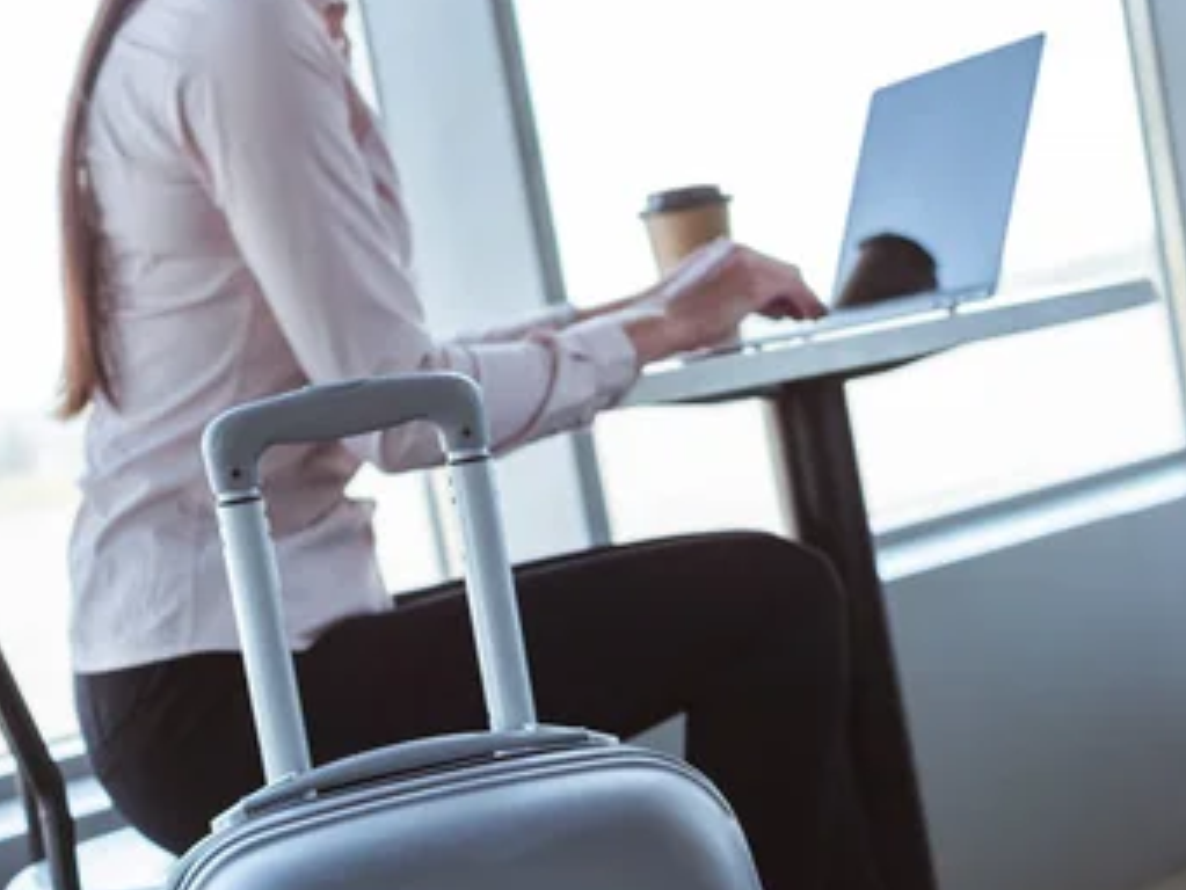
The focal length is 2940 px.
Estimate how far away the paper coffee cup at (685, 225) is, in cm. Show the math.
Edges: (646, 238), (730, 213)
Real size ≈ 6.6 cm
Size in pixels = √((730 - 646)² + (238 - 213)²) = 88 px
Depth = focal length · real size / size in pixels = 2940 · 6.6 / 88 = 220.5 cm
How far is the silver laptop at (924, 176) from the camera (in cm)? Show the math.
Edges: (1042, 35), (836, 314)
Real size ≈ 25.9 cm
Size in pixels = √((1042 - 836)² + (314 - 35)²) = 347 px
Depth = focal length · real size / size in pixels = 2940 · 25.9 / 347 = 219.4 cm
